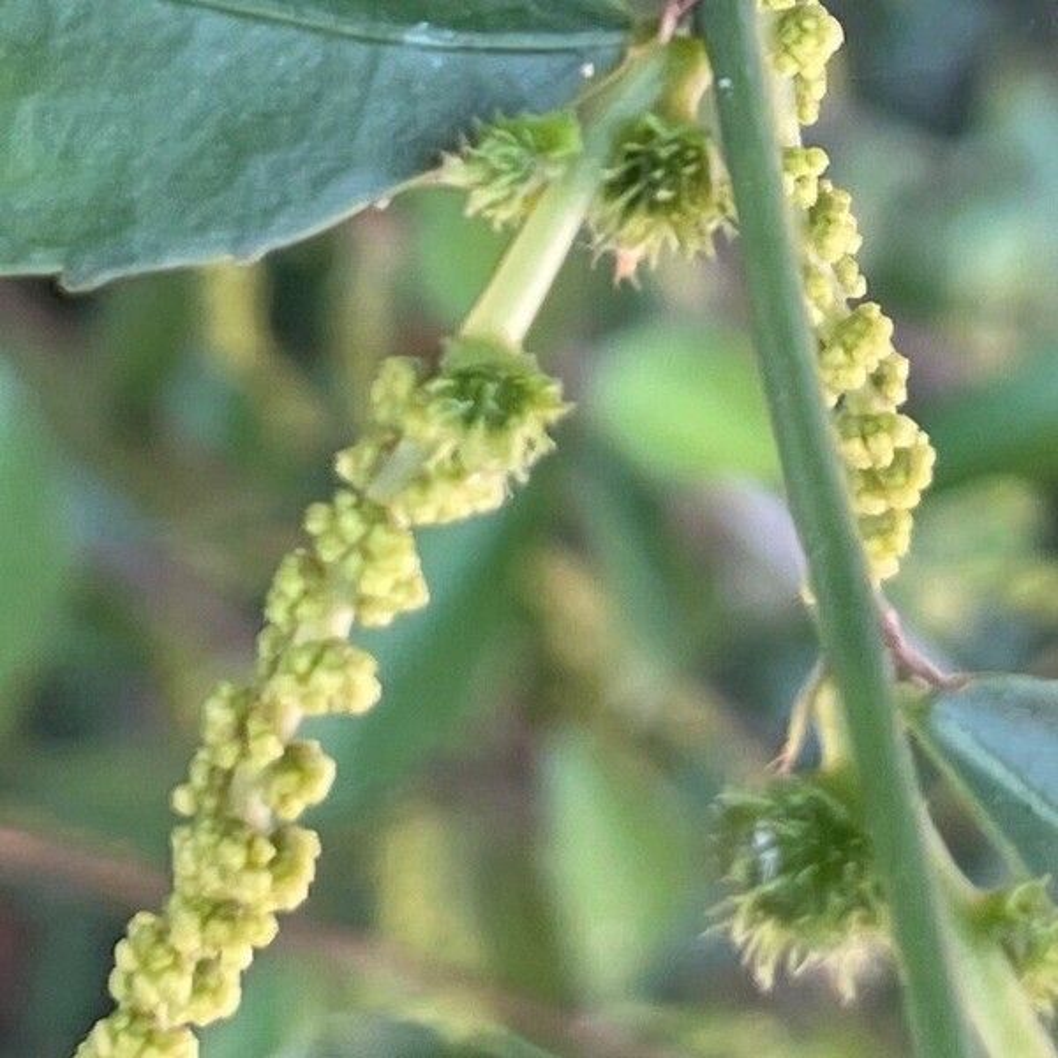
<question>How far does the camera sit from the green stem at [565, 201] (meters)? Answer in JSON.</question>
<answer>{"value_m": 0.086}</answer>
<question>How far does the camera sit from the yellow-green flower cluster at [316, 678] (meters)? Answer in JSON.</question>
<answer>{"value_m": 0.083}</answer>
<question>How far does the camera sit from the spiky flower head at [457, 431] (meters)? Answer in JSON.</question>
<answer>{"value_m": 0.083}</answer>
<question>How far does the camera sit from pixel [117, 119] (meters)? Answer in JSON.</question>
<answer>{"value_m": 0.089}</answer>
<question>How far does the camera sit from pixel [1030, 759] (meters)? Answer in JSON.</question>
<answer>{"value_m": 0.087}</answer>
